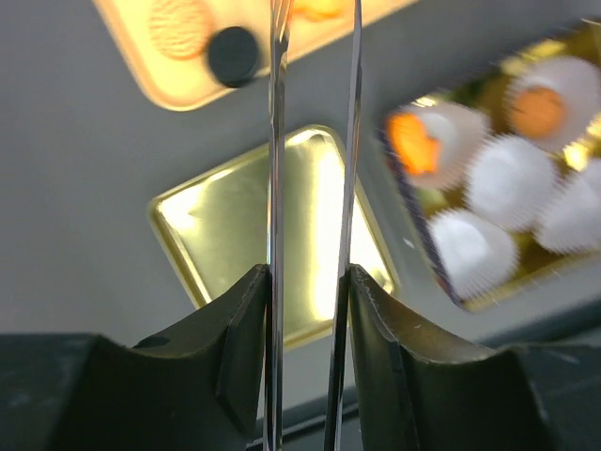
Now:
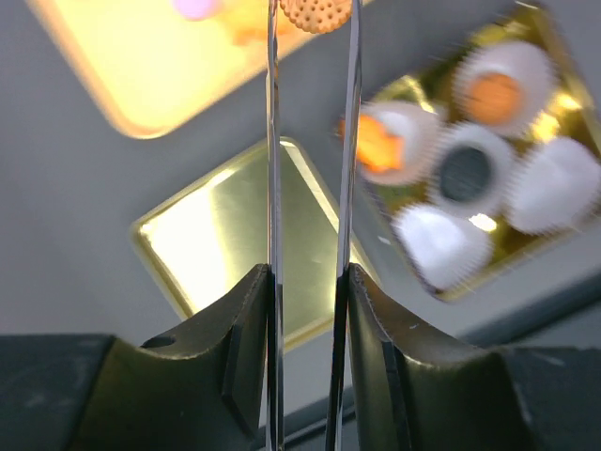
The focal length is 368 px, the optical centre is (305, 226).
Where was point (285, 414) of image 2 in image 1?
[286, 409]
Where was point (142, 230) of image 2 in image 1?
[159, 208]
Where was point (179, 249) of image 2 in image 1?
[197, 230]
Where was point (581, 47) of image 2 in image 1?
out of view
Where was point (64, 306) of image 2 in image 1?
[66, 278]
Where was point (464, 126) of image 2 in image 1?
[507, 137]
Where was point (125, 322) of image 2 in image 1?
[130, 300]
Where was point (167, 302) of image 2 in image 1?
[178, 283]
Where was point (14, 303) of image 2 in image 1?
[12, 269]
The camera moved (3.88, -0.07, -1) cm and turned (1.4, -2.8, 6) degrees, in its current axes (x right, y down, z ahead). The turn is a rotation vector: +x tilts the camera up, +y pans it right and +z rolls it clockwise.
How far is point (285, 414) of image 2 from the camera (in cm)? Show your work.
In image 1: (286, 409)
Lens distortion: small
Corrected for the turn = (286, 409) rotated by (-1.4, 2.8, -6) degrees = (324, 420)
Shift in x = 324 - 285 = 39 px
Pixels from centre = 324 - 305 = 19 px
Depth = (focal length * move right - pixels from centre * move ahead) / shift = (368 * 3.88 - 19 * (-1)) / 39 = (1427.84 - (-19)) / 39 = 1446.84 / 39 = 37.1 cm
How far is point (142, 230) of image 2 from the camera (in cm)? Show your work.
In image 1: (159, 208)
Lens distortion: small
Corrected for the turn = (159, 208) rotated by (-1.4, 2.8, -6) degrees = (179, 231)
Shift in x = 179 - 142 = 37 px
Pixels from centre = 179 - 305 = -126 px
Depth = (focal length * move right - pixels from centre * move ahead) / shift = (368 * 3.88 - (-126) * (-1)) / 37 = (1427.84 - 126) / 37 = 1301.84 / 37 = 35.2 cm
